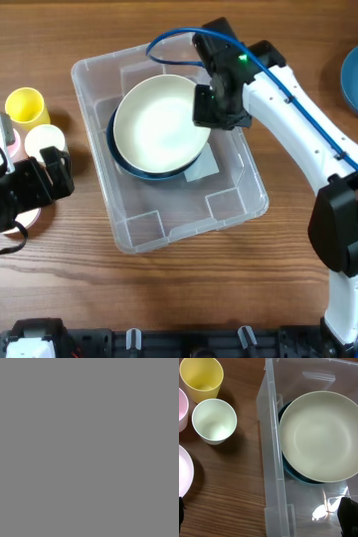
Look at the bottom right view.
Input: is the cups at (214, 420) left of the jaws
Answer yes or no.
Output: Yes.
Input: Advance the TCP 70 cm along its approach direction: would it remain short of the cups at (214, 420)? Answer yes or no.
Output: No.
